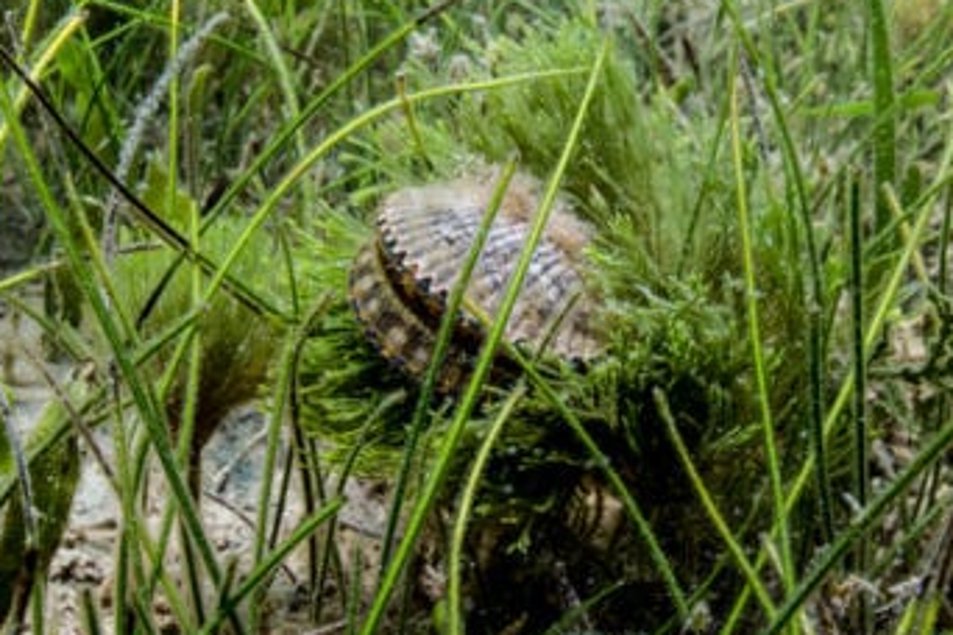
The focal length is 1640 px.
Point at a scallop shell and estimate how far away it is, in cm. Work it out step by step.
Position in the image: (475, 277)
Endpoints: (349, 271), (589, 282)
Size in the image = sqrt((589 - 349)^2 + (282 - 271)^2) = 240 px
Actual size: about 5.5 cm
Distance from the camera = focal length * actual size / size in the image = 1640 * 5.5 / 240 = 37.6 cm
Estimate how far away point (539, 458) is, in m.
0.361
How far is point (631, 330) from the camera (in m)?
0.371
